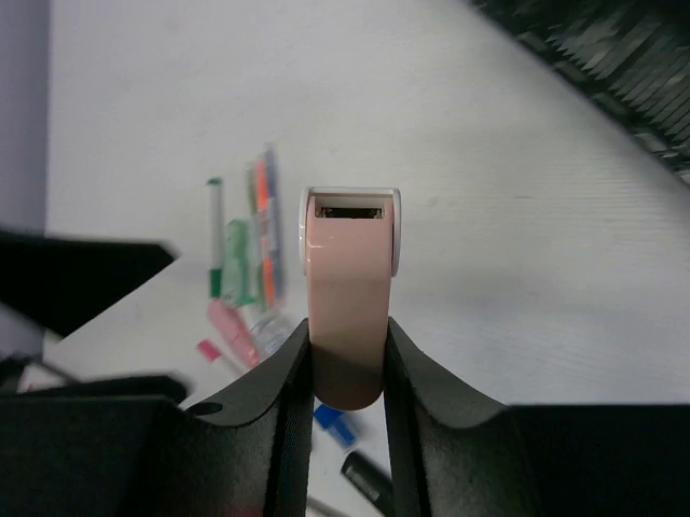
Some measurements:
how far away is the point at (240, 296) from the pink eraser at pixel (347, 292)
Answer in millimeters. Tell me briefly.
Close to 318 millimetres.
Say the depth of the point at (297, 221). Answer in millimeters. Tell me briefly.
It's about 378 millimetres away.
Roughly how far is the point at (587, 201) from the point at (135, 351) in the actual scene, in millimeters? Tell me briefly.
Close to 514 millimetres.
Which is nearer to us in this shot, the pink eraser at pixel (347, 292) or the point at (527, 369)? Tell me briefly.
The pink eraser at pixel (347, 292) is the nearer one.
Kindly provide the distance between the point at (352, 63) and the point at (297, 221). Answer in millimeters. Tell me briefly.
Around 139 millimetres.
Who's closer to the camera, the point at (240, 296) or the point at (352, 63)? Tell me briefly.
The point at (352, 63), it seems.
